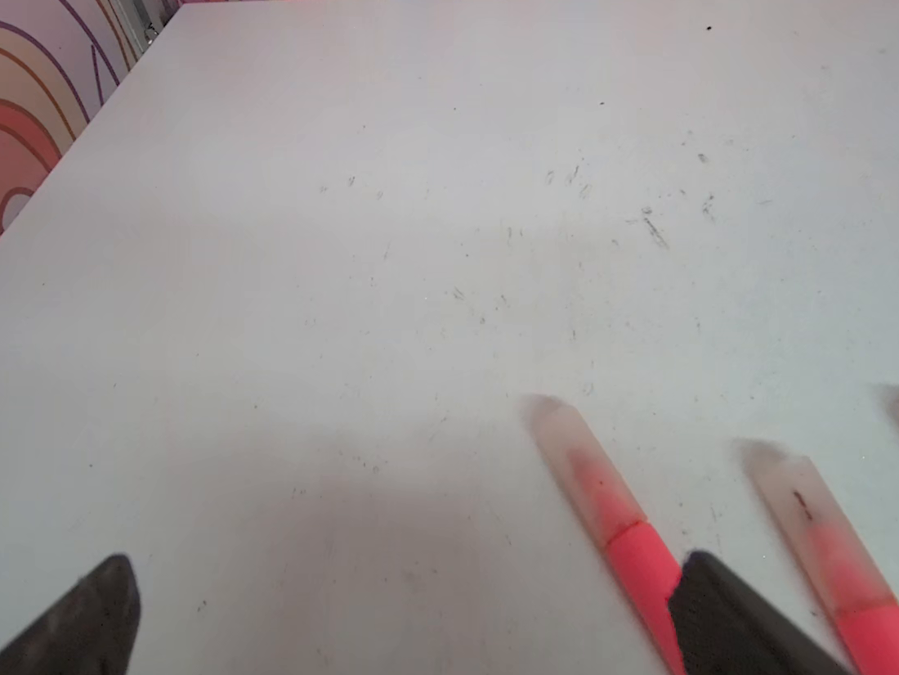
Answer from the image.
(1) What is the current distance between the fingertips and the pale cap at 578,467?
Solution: 8.7 cm
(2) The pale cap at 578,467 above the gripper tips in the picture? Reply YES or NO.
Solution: YES
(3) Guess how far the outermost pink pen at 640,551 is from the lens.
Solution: 14.7 cm
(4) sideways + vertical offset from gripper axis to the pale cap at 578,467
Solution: right: 5.3 cm, then down: 3.3 cm
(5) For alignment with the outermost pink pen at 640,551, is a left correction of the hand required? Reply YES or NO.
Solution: NO
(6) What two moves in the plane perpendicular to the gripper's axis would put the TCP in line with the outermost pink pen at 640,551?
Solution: right: 6.3 cm, then down: 3.9 cm
